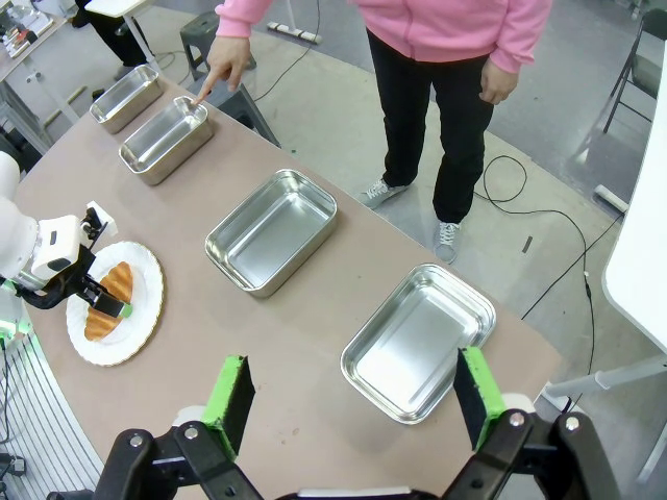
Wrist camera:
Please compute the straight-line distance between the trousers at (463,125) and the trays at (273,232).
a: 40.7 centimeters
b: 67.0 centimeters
b: 67.0 centimeters
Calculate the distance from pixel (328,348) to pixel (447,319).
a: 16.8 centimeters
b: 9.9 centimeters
a: 16.8 centimeters
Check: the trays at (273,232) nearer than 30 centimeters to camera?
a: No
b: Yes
a: No
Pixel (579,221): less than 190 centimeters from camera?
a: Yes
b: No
a: Yes
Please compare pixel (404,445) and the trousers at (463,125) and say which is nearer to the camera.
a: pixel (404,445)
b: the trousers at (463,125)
a: pixel (404,445)
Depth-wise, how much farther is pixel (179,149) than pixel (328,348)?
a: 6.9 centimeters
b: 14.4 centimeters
b: 14.4 centimeters
